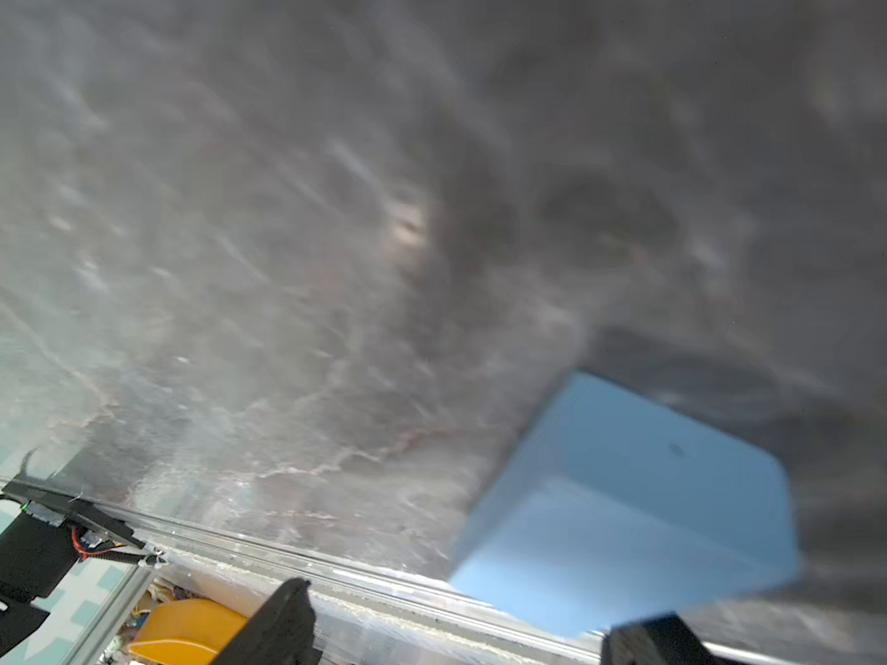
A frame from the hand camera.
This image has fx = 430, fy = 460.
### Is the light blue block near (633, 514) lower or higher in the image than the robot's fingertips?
Higher.

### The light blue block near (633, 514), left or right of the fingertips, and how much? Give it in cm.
2.0 centimetres to the right.

